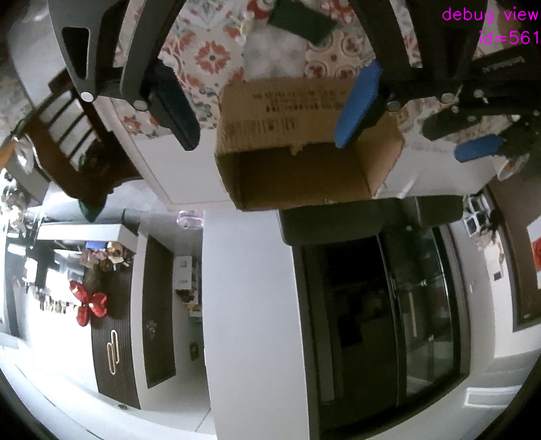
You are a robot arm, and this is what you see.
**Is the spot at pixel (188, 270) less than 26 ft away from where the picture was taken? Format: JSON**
{"estimate": true}

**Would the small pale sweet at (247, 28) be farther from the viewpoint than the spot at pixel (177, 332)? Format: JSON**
{"estimate": false}

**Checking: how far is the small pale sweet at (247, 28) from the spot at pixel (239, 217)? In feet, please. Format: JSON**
{"estimate_ft": 4.3}

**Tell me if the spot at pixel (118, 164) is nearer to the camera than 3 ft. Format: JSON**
{"estimate": true}

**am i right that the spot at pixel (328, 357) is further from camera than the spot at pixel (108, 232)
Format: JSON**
{"estimate": false}

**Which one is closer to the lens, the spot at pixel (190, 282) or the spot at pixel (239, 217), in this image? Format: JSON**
{"estimate": "spot at pixel (239, 217)"}

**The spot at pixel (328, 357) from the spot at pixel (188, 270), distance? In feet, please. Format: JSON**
{"estimate_ft": 8.8}

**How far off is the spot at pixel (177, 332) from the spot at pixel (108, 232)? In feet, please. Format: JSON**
{"estimate_ft": 7.0}

